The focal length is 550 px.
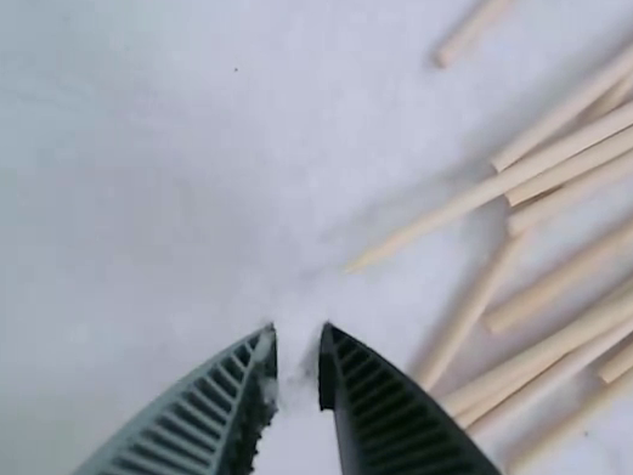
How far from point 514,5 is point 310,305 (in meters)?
0.108

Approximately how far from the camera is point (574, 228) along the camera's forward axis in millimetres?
171

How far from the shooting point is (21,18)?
166 millimetres

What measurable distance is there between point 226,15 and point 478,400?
0.137 metres

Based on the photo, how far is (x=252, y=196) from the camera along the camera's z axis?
0.555 ft

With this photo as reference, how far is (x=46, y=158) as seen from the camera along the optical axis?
0.556 feet

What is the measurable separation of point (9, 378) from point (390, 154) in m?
0.141

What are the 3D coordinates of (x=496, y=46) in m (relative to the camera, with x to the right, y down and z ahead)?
(0.053, -0.056, 0.166)

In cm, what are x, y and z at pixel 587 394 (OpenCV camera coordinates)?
(8.2, 4.7, 16.9)

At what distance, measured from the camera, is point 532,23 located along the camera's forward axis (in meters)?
0.166

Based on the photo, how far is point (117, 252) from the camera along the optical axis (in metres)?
0.171

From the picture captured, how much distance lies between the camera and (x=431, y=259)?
0.171 m

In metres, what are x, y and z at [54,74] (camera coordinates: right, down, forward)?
(-0.080, -0.050, 0.167)

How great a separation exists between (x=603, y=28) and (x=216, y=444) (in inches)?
6.19

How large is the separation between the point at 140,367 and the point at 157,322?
1.6 cm

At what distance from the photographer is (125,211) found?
170mm

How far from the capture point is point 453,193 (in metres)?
0.169

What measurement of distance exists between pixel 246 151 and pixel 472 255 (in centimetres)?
7.6
